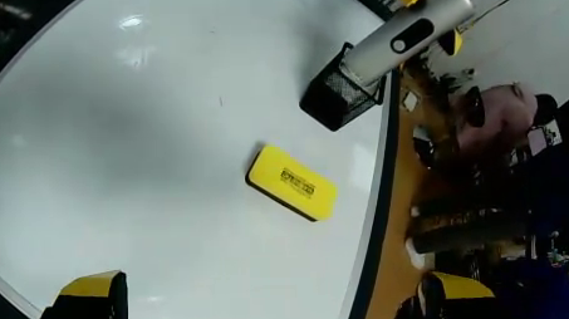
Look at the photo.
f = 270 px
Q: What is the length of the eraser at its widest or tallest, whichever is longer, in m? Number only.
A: 0.11
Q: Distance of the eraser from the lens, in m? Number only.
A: 0.31
